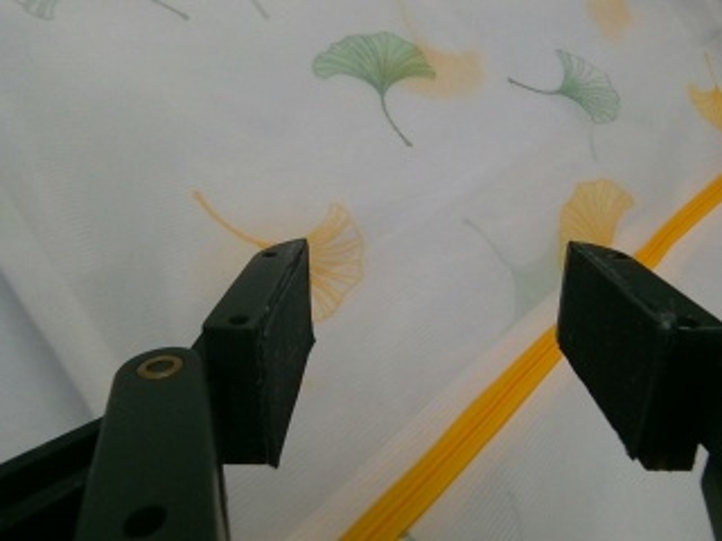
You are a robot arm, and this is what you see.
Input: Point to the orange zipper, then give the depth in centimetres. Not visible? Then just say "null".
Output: (542, 361), 18.2 centimeters
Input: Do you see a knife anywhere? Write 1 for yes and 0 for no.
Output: 0
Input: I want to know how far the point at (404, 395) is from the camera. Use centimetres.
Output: 16.5 centimeters
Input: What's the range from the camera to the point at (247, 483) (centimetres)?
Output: 14.5 centimeters
